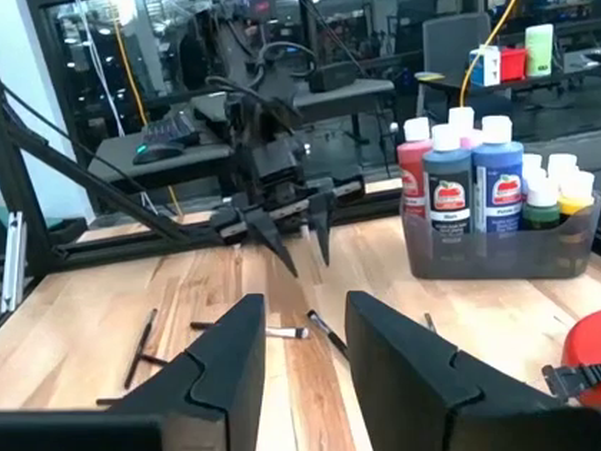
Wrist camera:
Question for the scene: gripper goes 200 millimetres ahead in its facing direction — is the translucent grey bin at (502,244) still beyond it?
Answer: Yep
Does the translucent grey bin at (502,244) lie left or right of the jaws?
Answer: Right
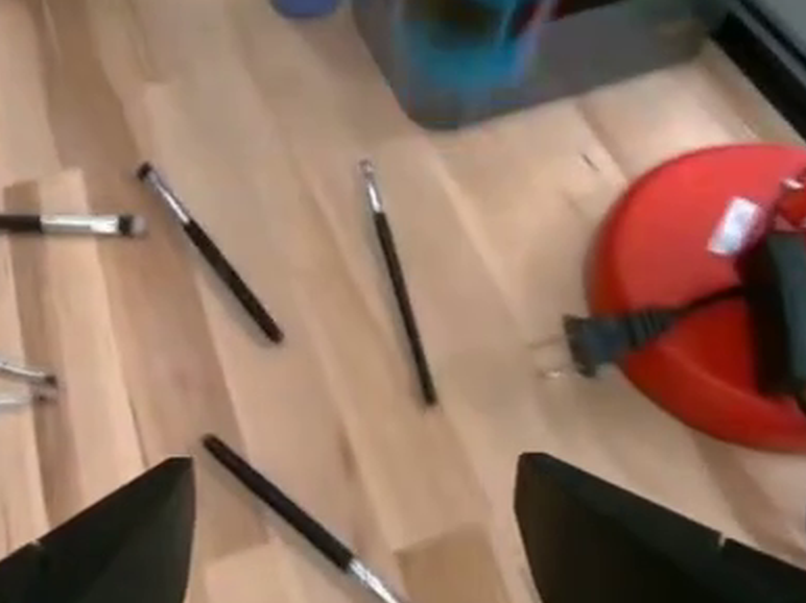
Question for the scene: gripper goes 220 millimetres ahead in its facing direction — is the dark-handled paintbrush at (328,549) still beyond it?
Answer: Nope
